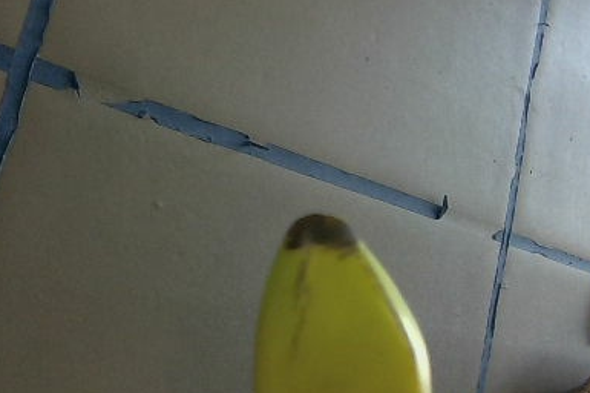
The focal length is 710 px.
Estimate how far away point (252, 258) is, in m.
0.376
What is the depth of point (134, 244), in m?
0.328
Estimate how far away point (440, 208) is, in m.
0.490
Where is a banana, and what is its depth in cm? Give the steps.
Pixel: (340, 352)
Opposite edges: (256, 350), (426, 350)
Size in pixels = 426 - 256 = 170 px
Physical size ≈ 2.9 cm
Distance from the camera = focal length · physical size / size in pixels = 710 · 2.9 / 170 = 12.1 cm
